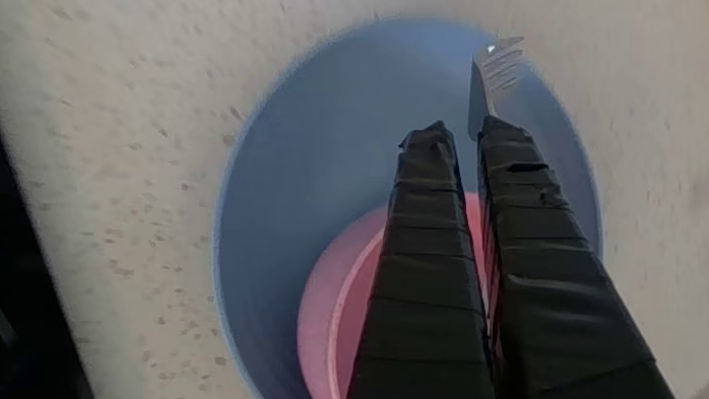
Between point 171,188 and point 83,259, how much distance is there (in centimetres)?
4.0

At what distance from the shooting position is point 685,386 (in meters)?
0.390

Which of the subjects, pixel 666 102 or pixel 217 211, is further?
pixel 666 102

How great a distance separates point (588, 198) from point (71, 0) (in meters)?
0.243

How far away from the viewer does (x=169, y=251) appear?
25.9 centimetres

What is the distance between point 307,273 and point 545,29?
0.189m

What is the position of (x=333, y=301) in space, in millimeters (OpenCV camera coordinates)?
(-7, 35, 233)

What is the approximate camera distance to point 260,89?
10.90 inches

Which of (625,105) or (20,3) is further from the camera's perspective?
(625,105)

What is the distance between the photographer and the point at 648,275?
1.235 ft

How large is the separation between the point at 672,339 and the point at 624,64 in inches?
6.59

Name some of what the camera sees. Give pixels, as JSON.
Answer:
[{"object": "slim silver fork", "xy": [494, 68]}]

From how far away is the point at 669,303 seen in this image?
38.4cm

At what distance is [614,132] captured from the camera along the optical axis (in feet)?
1.206

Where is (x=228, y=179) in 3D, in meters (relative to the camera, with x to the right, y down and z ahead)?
(-0.045, -0.007, 0.241)

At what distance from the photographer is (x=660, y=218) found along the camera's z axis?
384 mm

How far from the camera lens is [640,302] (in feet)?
1.224
